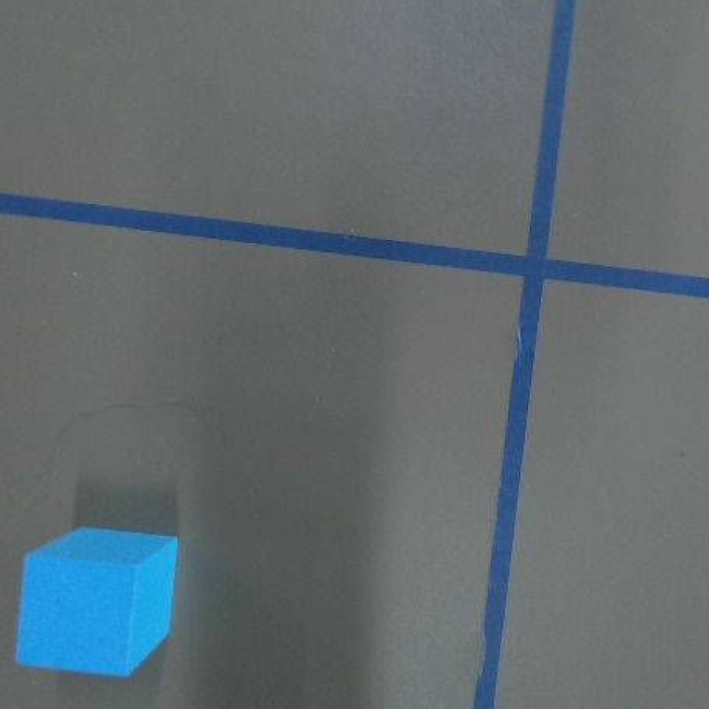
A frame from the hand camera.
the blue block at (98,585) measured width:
6.7 centimetres
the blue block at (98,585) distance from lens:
30.9 centimetres
